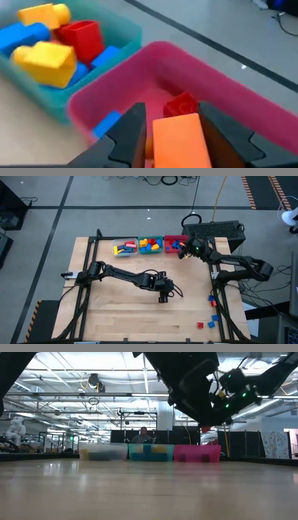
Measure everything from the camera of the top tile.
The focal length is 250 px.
From the viewpoint of this shot, is pixel (x=109, y=115) under 4 inches away? Write 1 for yes and 0 for no.
0
The teal bin at (x=45, y=46) is further than the orange block at (x=179, y=155) by how much?
6.1 inches
If I'm looking through this camera, how far away is pixel (x=285, y=65)?
61.9 inches
Is pixel (x=277, y=69) further back in the scene than pixel (x=195, y=66)? Write 1 for yes and 0 for no.
1
Measure the teal bin at (x=45, y=46) to the orange block at (x=179, y=155), straight line.
7.9 inches
